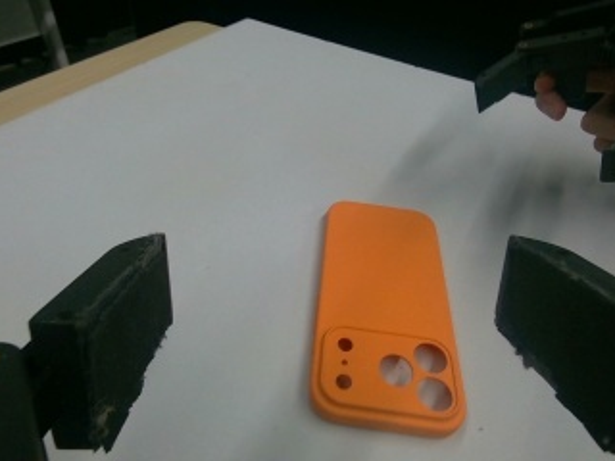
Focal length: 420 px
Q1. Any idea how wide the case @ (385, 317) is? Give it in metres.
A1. 0.075 metres

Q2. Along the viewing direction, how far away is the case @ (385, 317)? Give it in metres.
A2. 0.228 metres

